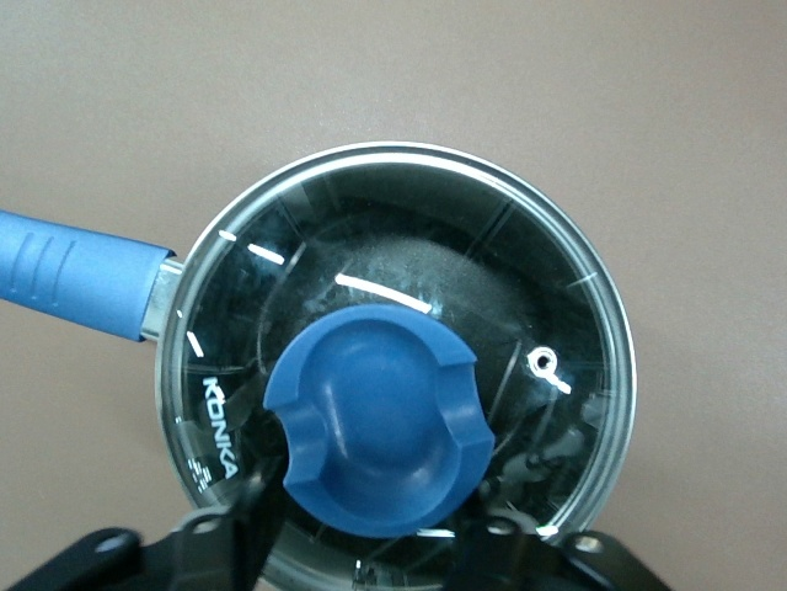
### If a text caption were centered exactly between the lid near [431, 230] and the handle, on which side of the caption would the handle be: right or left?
Left

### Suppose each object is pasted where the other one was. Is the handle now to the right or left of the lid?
Right

